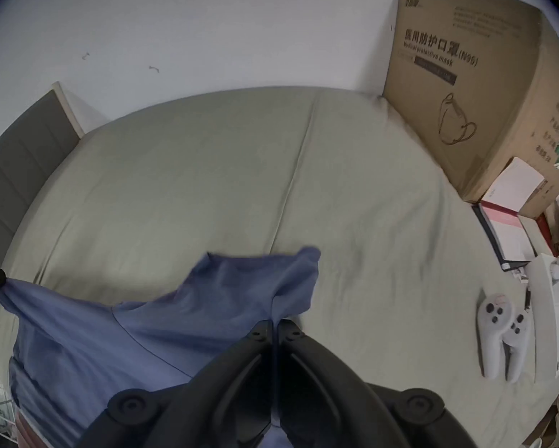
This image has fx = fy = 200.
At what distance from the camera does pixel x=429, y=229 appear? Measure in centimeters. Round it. Its depth is about 28 centimeters.
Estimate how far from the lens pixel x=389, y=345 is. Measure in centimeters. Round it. I'd estimate 19 centimeters.
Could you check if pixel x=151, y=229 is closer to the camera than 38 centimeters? Yep
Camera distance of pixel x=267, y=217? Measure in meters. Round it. Depth: 0.30 meters.
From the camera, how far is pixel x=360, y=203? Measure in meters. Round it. Close to 0.31 meters.
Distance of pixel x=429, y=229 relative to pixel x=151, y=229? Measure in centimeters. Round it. About 46 centimeters apart.
